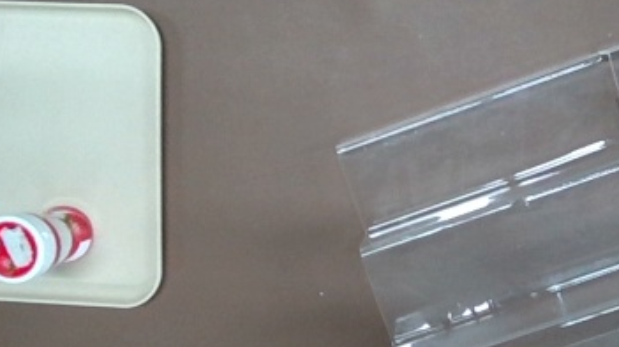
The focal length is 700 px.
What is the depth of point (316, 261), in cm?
60.9
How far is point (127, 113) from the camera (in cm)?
59.8
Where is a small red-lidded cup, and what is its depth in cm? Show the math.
Pixel: (23, 245)
Edges: (26, 213), (45, 270)
Size in the image = √((45 − 26)² + (270 − 213)²) = 60 px
Physical size ≈ 4.5 cm
Distance = focal length × physical size / size in the image = 700 × 4.5 / 60 = 52.5 cm
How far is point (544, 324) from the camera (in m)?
0.563
